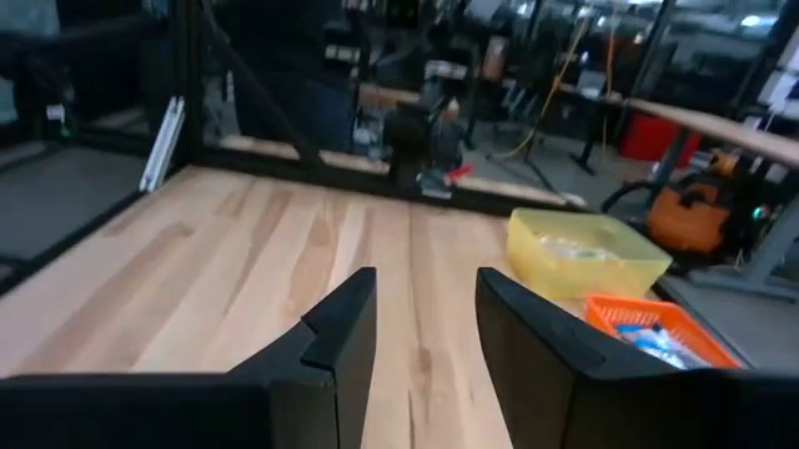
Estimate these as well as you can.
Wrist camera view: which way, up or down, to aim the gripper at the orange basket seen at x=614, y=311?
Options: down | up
down

